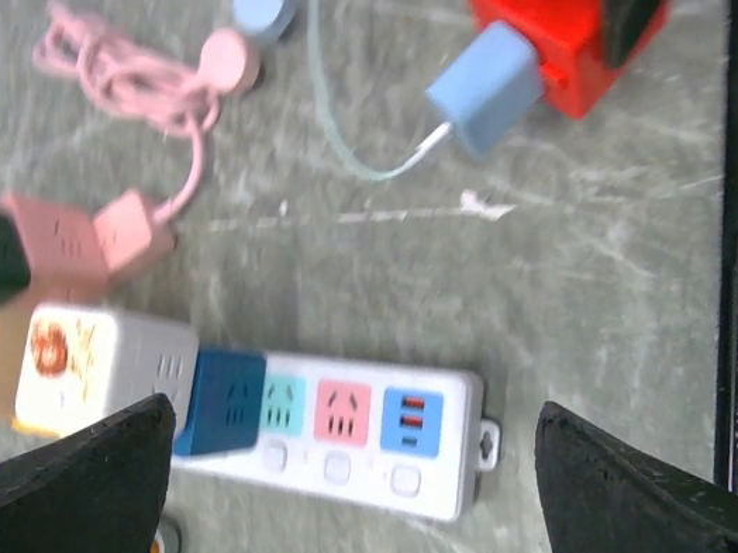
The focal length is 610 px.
What's the fingertip-to-target distance if the target is the white power strip near [347, 422], in m? Answer in JSON. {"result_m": 0.196}
